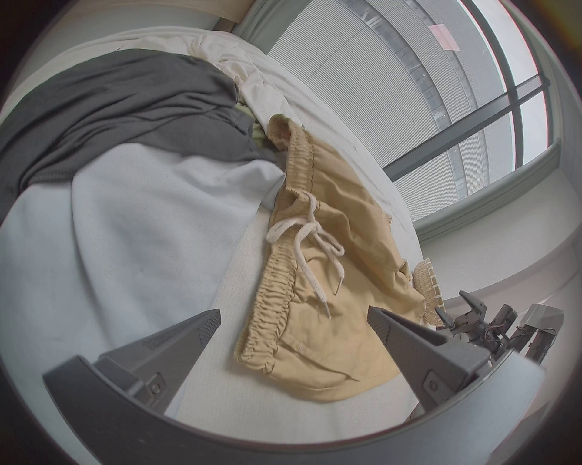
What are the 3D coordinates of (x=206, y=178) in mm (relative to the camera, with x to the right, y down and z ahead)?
(-67, -44, 113)

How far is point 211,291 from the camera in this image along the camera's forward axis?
99 millimetres

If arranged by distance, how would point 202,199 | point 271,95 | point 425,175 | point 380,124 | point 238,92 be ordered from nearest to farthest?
point 202,199
point 238,92
point 271,95
point 380,124
point 425,175

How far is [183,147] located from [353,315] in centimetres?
24.9

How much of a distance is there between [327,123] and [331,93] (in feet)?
2.287

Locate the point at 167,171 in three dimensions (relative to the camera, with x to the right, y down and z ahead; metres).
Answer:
(-0.084, -0.042, 0.085)

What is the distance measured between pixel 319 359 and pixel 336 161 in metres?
0.209

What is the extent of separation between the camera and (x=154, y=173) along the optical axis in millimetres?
77

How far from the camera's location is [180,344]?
50mm

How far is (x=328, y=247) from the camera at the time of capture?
6.60 inches

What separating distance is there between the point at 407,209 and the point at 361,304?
1526 millimetres

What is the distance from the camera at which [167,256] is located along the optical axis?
0.077m

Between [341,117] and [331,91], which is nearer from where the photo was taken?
[331,91]

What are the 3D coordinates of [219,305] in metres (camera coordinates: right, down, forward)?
(-0.053, 0.054, 0.104)

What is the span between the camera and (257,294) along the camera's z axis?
11.6 cm

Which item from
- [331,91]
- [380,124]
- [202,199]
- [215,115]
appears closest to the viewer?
[202,199]

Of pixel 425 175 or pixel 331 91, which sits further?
pixel 425 175

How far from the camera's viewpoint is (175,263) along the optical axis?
0.265 feet

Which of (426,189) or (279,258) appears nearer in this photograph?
(279,258)

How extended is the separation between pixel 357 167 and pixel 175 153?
50.8 centimetres

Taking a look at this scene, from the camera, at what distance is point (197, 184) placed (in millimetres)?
106

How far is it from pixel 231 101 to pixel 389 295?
0.385 m

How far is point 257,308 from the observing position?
0.360 ft
